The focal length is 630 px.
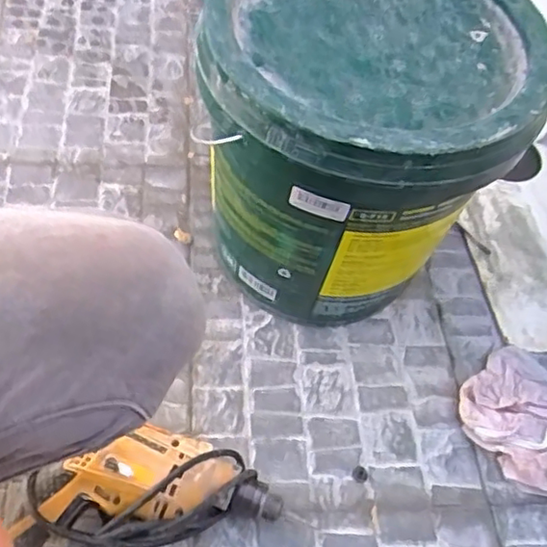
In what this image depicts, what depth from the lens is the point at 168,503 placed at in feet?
1.884

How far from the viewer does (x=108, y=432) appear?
1.291 ft

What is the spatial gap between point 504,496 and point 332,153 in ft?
1.386

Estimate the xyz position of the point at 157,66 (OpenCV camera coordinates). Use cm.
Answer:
(-18.4, -32.8, 97.7)

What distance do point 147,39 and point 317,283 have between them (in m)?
0.573

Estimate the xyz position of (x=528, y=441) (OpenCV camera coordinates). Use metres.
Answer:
(0.259, 0.171, 0.676)

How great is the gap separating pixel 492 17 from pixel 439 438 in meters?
0.428

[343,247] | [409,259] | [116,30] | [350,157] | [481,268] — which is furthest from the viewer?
[116,30]

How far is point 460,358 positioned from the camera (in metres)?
0.763

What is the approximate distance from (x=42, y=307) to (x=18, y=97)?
26.05 inches

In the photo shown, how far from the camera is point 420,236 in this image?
602mm

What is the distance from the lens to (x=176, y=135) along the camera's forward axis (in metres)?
0.895

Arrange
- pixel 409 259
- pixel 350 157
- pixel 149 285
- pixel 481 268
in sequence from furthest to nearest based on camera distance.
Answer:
pixel 481 268 → pixel 409 259 → pixel 350 157 → pixel 149 285

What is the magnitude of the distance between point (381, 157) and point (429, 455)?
36.8 cm

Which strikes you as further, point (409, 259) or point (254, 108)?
point (409, 259)

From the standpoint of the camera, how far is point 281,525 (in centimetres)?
63.2

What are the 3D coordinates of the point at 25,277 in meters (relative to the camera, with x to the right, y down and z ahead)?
(-0.141, 0.003, 0.351)

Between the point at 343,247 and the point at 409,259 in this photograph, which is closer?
the point at 343,247

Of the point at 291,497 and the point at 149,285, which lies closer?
the point at 149,285

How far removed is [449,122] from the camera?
1.640ft

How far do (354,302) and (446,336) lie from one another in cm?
14.7

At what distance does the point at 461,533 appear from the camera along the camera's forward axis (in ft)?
2.145

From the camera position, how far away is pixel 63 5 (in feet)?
3.381
